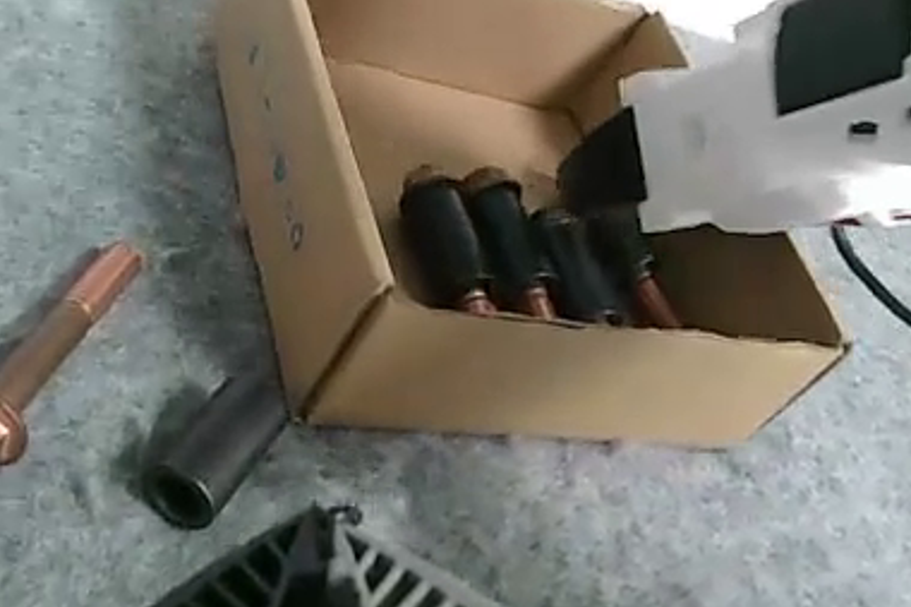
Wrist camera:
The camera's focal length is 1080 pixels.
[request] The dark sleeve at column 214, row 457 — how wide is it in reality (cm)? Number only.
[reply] 1.9
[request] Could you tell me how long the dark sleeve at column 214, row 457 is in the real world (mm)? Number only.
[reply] 41
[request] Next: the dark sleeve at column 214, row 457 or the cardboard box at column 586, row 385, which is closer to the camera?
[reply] dark sleeve
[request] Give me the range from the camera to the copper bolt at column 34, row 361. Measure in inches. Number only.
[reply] 9.1
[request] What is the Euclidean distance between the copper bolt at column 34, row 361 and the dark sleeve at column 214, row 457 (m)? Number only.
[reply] 0.043
